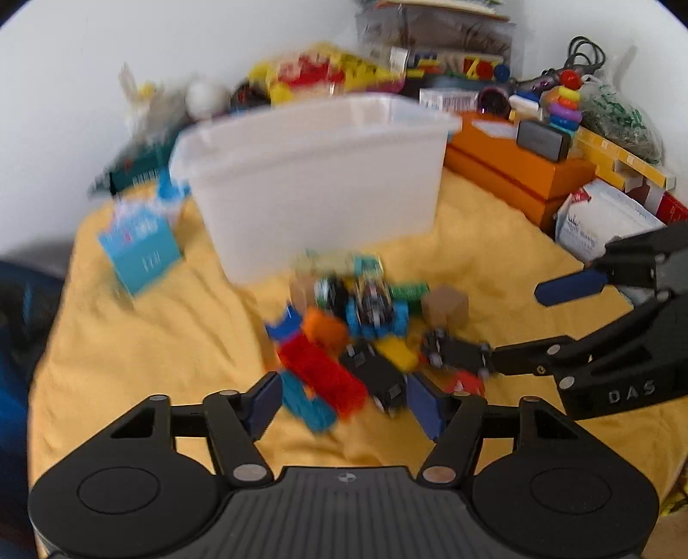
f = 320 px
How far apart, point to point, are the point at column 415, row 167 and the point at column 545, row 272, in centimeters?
17.9 centimeters.
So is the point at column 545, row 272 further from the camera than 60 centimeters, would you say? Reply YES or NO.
NO.
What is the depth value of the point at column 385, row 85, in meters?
0.495 meters.
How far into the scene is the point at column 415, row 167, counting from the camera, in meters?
0.285 meters.
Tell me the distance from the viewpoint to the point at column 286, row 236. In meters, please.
0.288 meters.
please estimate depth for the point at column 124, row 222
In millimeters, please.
333 millimeters.
